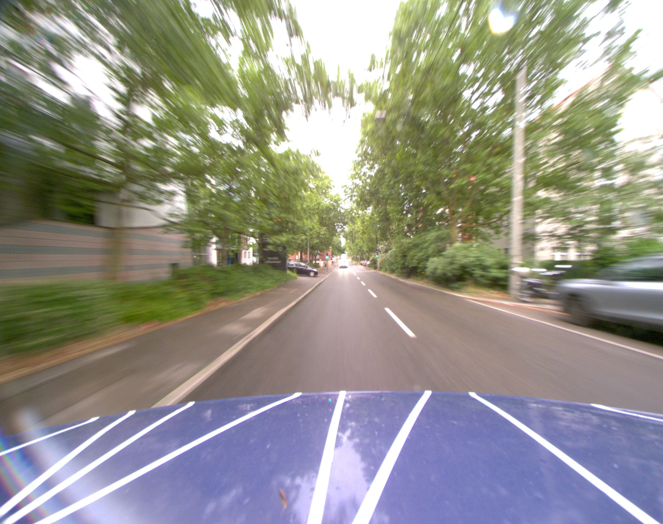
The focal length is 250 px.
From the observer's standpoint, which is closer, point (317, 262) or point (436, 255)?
point (436, 255)

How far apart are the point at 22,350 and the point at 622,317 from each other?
1010 centimetres

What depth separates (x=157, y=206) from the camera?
1473 cm

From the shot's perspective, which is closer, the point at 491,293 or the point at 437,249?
the point at 491,293

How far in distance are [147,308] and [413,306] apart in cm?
807

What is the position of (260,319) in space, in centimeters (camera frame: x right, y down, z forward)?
(-201, 165, 737)

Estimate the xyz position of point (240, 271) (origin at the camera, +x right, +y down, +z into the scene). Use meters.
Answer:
(-5.32, 0.59, 15.34)

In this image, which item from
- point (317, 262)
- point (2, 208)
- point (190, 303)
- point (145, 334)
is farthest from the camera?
point (317, 262)

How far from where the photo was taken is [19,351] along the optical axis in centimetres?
393

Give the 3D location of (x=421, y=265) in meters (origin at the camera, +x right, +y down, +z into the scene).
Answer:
(5.93, 0.24, 16.19)

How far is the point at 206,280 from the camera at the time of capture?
30.0 feet

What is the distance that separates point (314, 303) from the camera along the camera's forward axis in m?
10.6

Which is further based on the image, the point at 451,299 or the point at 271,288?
the point at 271,288

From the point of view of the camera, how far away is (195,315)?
760 centimetres

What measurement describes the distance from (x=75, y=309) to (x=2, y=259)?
6650mm

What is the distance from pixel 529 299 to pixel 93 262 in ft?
56.1

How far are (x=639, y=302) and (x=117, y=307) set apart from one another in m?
10.9

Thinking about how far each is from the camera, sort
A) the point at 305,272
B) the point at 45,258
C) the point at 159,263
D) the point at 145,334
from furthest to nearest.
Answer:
the point at 305,272
the point at 159,263
the point at 45,258
the point at 145,334

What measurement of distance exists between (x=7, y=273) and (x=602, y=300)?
51.5 ft

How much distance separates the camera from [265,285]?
45.0 ft

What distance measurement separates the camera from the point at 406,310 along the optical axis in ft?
27.7

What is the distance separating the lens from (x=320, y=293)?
1397 centimetres

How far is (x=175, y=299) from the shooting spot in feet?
25.1
